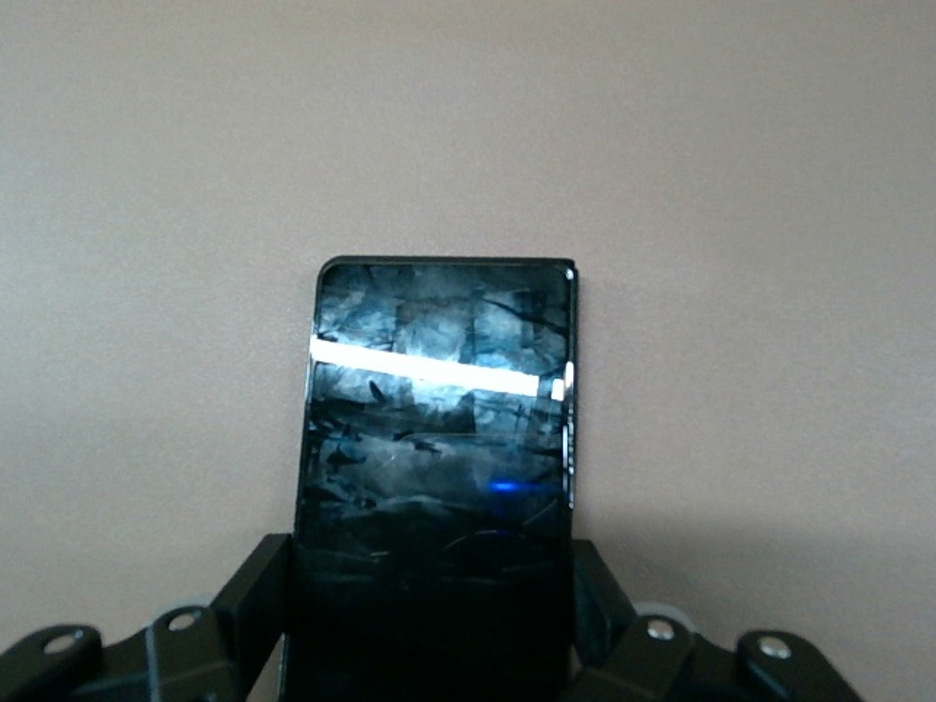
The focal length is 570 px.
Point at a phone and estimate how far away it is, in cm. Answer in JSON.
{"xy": [430, 578], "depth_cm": 14.6}
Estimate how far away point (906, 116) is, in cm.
16.2
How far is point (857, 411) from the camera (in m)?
0.150
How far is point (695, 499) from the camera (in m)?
0.151
